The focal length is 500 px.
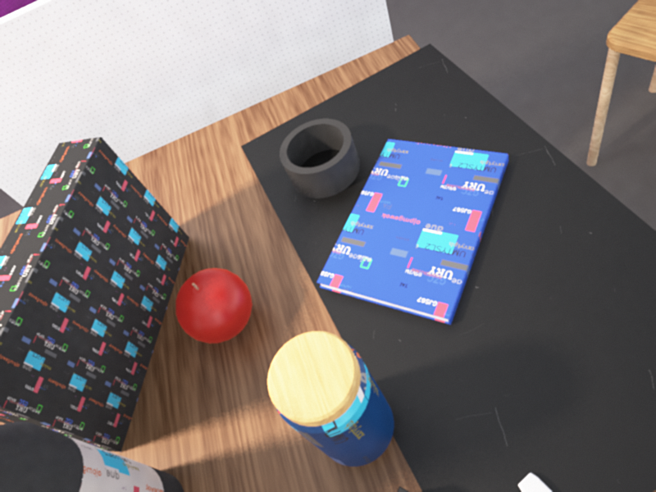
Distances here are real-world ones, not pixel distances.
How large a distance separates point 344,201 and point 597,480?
391mm

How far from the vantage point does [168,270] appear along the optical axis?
63.1 cm

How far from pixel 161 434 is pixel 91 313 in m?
0.147

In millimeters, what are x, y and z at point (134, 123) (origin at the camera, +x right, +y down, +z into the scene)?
(-353, -224, 922)

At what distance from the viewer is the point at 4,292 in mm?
436

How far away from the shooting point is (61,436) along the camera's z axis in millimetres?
371

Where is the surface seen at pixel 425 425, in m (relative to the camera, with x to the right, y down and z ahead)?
(0.090, 0.164, 0.461)

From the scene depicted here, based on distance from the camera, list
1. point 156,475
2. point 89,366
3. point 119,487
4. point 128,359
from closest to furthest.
1. point 119,487
2. point 156,475
3. point 89,366
4. point 128,359

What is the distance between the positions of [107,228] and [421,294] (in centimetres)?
33.7

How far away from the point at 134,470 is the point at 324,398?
20.0 centimetres

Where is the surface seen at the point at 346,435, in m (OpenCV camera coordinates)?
(0.014, 0.141, 0.376)

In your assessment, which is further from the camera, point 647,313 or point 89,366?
point 89,366

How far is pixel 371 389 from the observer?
0.383 m

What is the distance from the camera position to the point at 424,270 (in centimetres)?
53.8

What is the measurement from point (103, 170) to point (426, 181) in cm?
36.2

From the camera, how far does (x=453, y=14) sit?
2244 mm

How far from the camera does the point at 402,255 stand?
556mm

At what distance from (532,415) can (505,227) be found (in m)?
0.203

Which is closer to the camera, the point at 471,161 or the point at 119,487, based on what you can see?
the point at 119,487

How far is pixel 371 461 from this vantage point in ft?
1.471

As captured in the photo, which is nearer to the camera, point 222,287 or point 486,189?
point 222,287

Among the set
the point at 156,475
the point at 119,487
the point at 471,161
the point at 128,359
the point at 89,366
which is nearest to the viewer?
the point at 119,487

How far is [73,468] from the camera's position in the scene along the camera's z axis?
35.8 cm
